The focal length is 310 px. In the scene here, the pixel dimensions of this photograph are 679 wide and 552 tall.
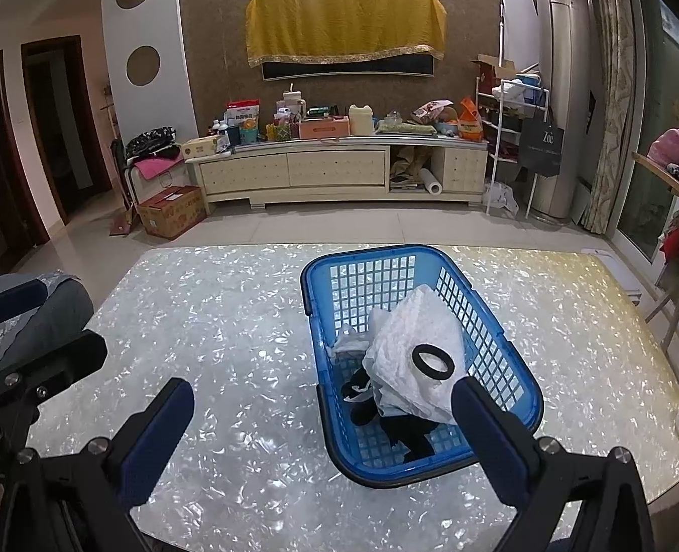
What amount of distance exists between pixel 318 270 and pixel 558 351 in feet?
1.285

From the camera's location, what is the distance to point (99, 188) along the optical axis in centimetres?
283.5

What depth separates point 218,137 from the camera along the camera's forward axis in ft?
5.103

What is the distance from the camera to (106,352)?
10.3cm

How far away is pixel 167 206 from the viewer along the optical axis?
1.535m

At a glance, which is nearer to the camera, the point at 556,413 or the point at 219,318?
the point at 556,413

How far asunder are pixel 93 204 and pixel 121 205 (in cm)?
75.0

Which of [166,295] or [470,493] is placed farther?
[166,295]

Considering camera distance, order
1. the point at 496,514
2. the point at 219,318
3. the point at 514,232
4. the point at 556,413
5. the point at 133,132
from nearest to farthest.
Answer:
1. the point at 496,514
2. the point at 556,413
3. the point at 219,318
4. the point at 514,232
5. the point at 133,132

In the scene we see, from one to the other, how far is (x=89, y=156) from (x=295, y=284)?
384.0 centimetres

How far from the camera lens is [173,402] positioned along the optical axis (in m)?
0.085

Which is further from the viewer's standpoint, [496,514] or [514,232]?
[514,232]

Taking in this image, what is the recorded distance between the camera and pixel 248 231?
63.65 inches

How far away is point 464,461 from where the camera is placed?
6.79 inches

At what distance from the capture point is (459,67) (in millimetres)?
1508

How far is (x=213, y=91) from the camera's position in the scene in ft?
5.537

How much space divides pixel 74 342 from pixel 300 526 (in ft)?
0.933

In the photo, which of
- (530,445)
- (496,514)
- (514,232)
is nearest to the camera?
(530,445)

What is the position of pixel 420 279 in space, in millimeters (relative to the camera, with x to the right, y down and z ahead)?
(105, 4, 390)

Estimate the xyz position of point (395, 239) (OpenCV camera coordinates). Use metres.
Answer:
(0.279, -0.181, 1.500)

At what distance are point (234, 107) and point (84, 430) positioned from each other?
5.675ft

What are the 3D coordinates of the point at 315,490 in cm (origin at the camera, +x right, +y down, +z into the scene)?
(-2.3, 23.0, 27.2)

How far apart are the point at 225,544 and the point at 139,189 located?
2.035m
